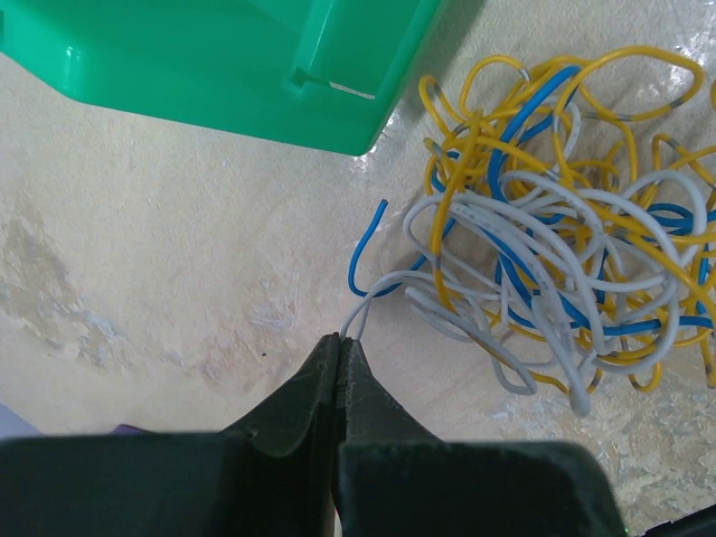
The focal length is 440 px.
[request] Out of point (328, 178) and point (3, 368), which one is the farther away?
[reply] Point (3, 368)
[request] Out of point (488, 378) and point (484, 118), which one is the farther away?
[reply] Point (488, 378)
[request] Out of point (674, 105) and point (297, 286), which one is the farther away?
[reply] Point (297, 286)
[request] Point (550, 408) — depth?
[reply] 6.4 inches
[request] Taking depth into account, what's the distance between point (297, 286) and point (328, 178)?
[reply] 1.9 inches
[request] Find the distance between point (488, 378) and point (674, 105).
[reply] 4.1 inches
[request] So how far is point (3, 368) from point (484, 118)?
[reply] 13.6 inches
